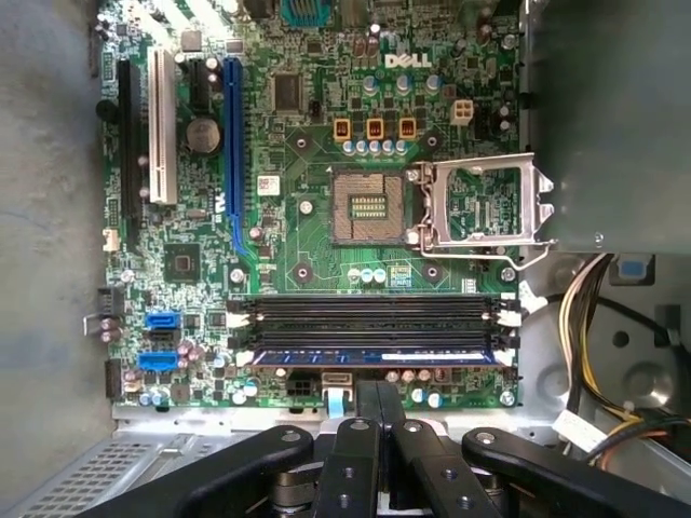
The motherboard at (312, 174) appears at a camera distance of 24.8 cm.
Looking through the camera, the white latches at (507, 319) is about 23.0 cm away.
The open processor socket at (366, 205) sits 24.6 cm from the camera.
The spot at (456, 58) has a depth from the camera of 24.2 cm.
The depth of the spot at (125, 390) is 25.2 cm.
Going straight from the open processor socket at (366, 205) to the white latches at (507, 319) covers 10.0 cm.
